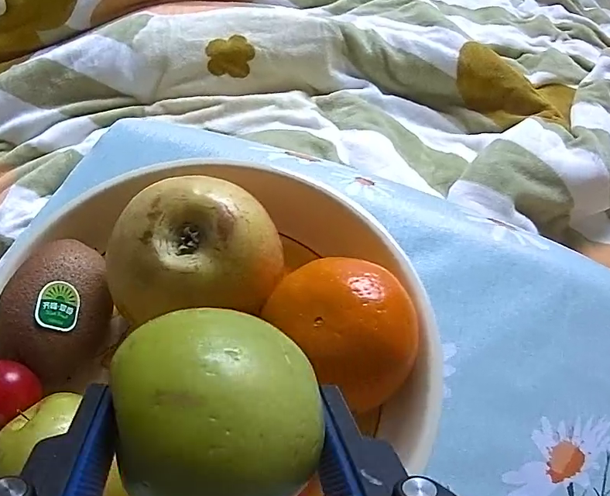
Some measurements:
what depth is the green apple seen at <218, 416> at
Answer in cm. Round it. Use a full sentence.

From the lens, the green apple seen at <218, 416> is about 8 cm away.

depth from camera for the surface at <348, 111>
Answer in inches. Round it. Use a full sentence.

The distance between the lens and the surface at <348, 111> is 21 in.

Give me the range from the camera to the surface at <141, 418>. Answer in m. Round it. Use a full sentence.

The range from the camera to the surface at <141, 418> is 0.09 m.

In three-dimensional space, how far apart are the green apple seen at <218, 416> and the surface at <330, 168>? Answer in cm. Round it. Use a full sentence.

Measured in 3D, the distance from the green apple seen at <218, 416> to the surface at <330, 168> is 21 cm.

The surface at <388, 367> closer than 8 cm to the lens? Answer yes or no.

no

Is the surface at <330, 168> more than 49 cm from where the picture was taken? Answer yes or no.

no

